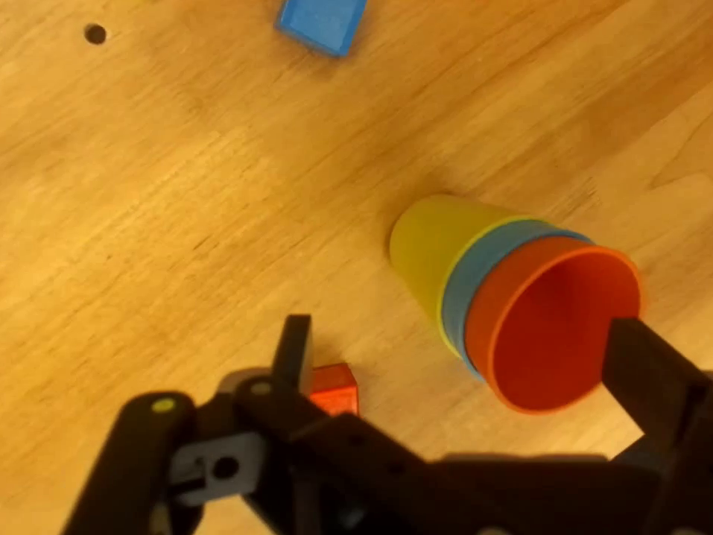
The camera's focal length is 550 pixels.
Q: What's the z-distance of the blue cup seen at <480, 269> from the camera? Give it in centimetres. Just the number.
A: 22.2
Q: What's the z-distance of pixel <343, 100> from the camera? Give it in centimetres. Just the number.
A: 29.3
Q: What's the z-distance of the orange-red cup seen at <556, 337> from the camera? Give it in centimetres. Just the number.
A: 24.9
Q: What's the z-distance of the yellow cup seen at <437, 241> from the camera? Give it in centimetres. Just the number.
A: 25.6
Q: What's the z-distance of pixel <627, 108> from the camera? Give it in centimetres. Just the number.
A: 33.8
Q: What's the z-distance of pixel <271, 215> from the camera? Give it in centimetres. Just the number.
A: 30.4
